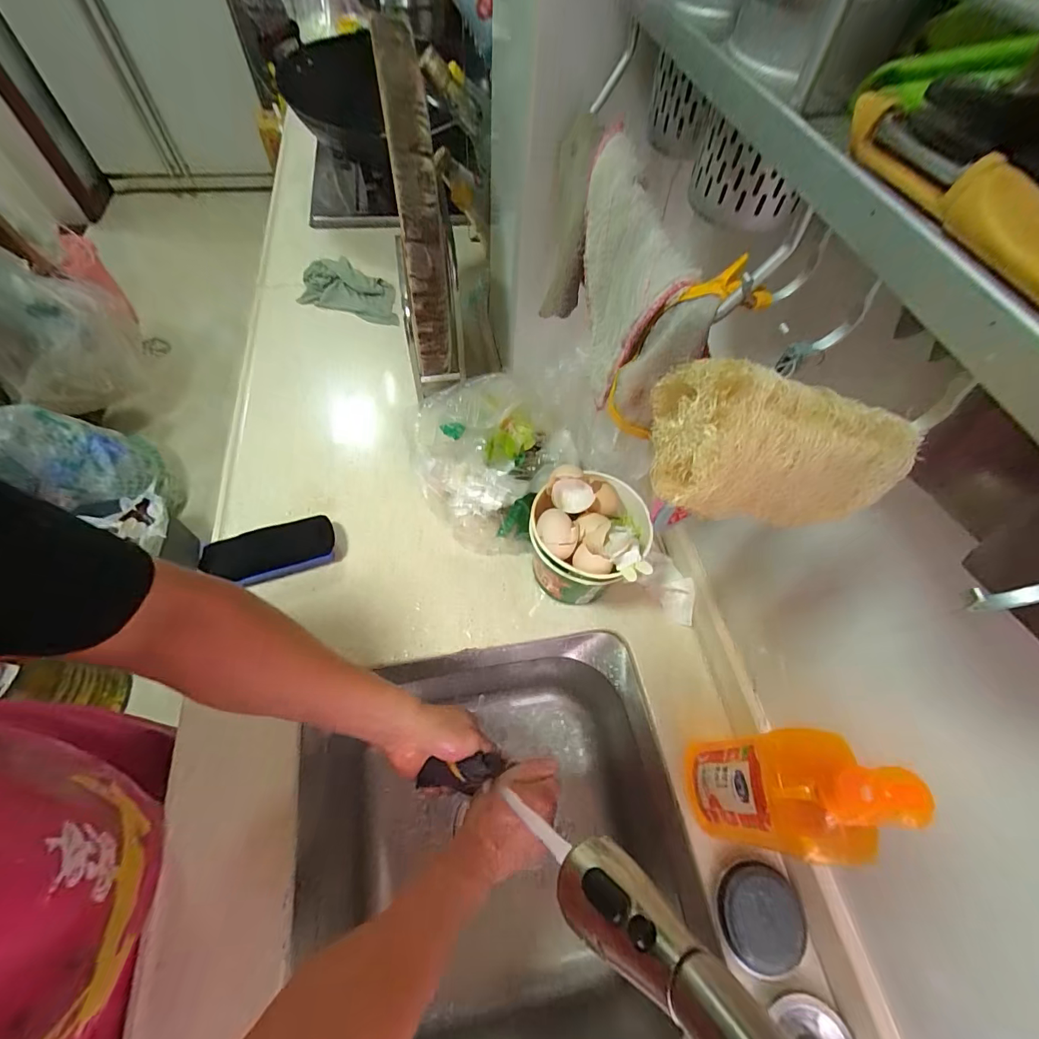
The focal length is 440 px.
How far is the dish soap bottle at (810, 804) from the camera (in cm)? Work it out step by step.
Endpoints: (683, 758), (930, 822)
Real size ≈ 21.2 cm
Size in pixels = √((930 - 683)² + (822 - 758)²) = 255 px
Depth = focal length · real size / size in pixels = 440 · 21.2 / 255 = 36.6 cm
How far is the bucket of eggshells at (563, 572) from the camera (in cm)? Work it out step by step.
Endpoints: (588, 470), (588, 604)
Real size ≈ 16.0 cm
Size in pixels = 604 - 470 = 134 px
Depth = focal length · real size / size in pixels = 440 · 16.0 / 134 = 52.5 cm
